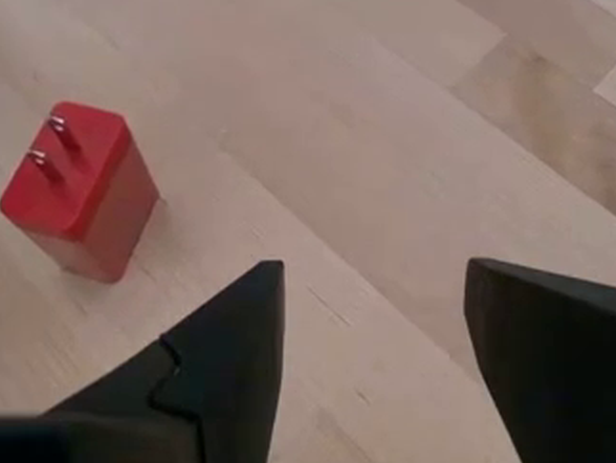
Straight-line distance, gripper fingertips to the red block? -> The fingertips are 13.2 centimeters from the red block.
